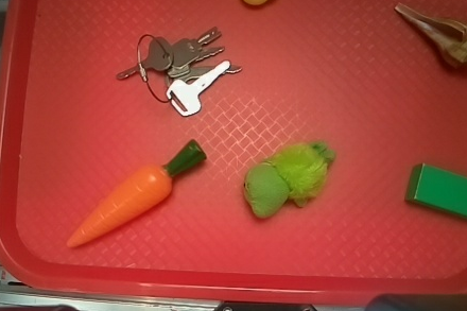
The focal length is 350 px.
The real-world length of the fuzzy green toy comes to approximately 76 millimetres.
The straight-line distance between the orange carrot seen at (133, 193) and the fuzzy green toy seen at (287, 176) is 113 millimetres.
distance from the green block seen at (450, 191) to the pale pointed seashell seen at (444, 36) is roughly 127 millimetres
